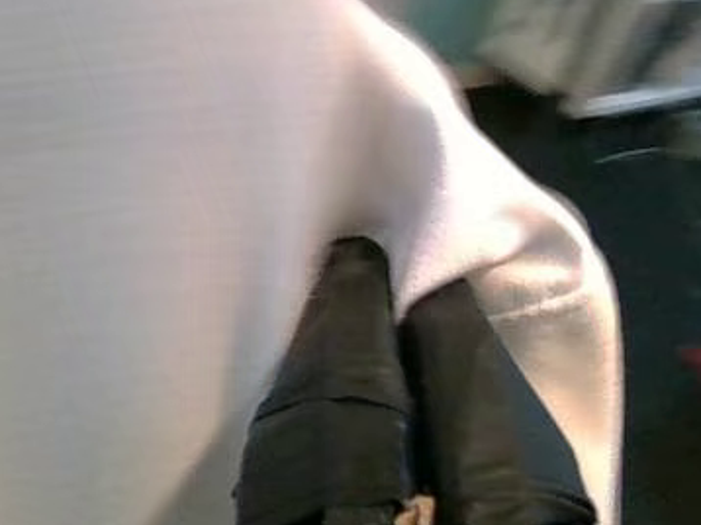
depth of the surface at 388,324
It's 3.1 inches away.
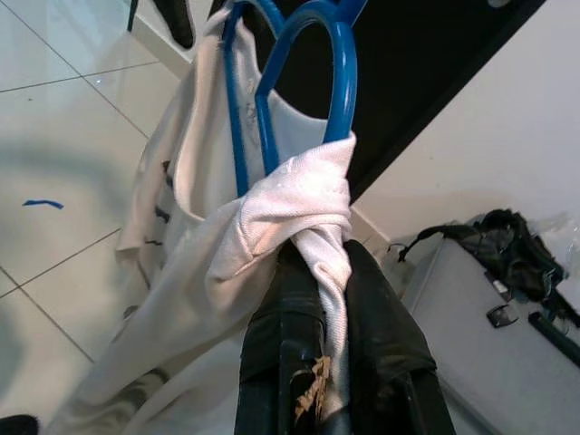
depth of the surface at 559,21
It's 32.5 inches away.
